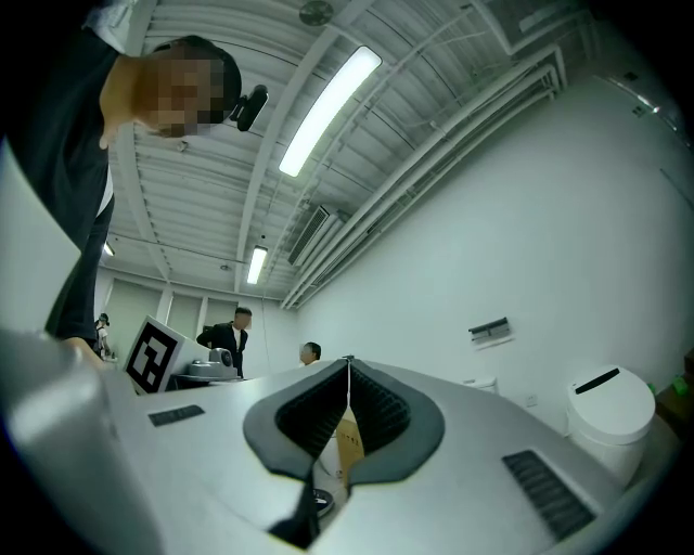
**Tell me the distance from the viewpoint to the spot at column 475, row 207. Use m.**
Roughly 1.171 m from the viewpoint.

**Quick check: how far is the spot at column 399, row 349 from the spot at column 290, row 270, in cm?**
approx 263.7 cm

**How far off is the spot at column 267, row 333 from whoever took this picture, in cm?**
Estimated at 363.7 cm.

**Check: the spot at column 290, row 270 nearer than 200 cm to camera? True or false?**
false

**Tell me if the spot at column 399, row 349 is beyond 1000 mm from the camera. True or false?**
true

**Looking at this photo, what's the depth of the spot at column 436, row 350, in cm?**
Estimated at 127.6 cm.

